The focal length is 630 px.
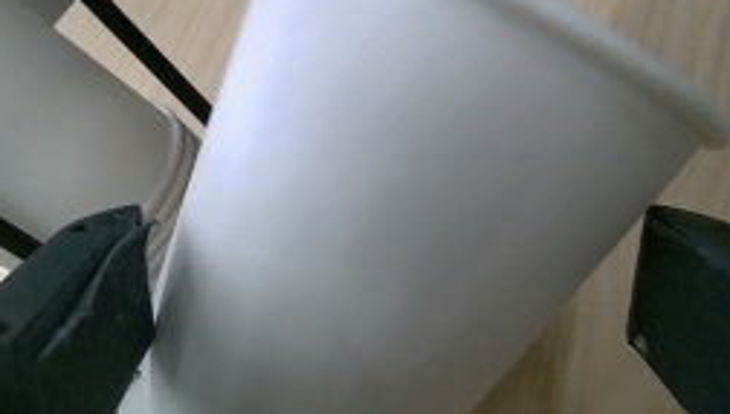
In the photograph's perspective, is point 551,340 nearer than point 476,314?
No

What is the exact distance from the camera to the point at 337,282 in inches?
3.34

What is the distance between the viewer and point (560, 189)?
7.8 centimetres

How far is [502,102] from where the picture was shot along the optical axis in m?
0.072

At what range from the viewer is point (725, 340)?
0.258 feet

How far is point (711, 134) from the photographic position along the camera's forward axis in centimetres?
8.1

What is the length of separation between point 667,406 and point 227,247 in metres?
0.106

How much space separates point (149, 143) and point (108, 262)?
0.119 metres

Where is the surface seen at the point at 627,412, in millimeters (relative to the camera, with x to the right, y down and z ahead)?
(58, 46, 144)

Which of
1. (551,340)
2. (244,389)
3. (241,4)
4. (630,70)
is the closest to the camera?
(630,70)

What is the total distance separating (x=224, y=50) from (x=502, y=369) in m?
0.294

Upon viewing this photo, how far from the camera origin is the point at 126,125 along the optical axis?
0.602 ft

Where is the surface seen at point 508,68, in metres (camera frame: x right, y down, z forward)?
(0.016, -0.015, 0.070)

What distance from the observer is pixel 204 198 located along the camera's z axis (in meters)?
0.094

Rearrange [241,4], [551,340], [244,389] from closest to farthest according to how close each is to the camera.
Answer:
[244,389] < [551,340] < [241,4]

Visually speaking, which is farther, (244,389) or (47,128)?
(47,128)

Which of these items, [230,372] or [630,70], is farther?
[230,372]

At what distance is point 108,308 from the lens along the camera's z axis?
77 mm

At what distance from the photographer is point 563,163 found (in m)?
0.076

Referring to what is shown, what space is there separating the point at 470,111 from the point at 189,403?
0.219ft

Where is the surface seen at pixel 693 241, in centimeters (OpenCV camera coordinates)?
(4.3, 0.5, 8.4)

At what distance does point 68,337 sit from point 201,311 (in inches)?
1.00
